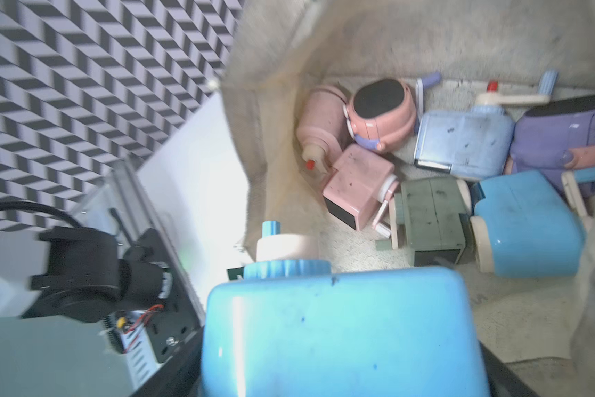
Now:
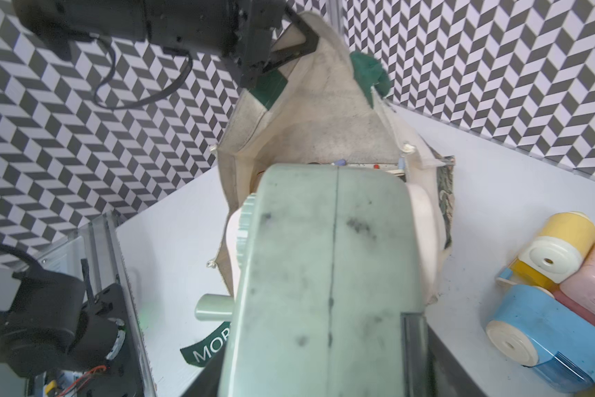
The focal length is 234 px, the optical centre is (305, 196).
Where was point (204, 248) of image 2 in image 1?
[228, 184]
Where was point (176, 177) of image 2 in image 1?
[182, 107]
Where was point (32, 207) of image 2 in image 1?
[49, 159]
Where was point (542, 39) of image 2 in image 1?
out of view
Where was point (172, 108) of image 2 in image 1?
[154, 14]
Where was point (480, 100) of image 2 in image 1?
out of view
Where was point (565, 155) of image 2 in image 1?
out of view
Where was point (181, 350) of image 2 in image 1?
hidden
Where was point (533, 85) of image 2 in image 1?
out of view
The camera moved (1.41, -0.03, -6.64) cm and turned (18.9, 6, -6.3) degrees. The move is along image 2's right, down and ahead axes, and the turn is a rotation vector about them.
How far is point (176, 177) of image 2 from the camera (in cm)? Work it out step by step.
Match in image 1: (182, 107)
Lens distortion: small, but non-square pixels can throw off triangulation
Estimated depth: about 60.2 cm
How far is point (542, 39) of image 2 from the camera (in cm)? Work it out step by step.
Match in image 1: out of view, so can't triangulate
Estimated depth: about 37.9 cm
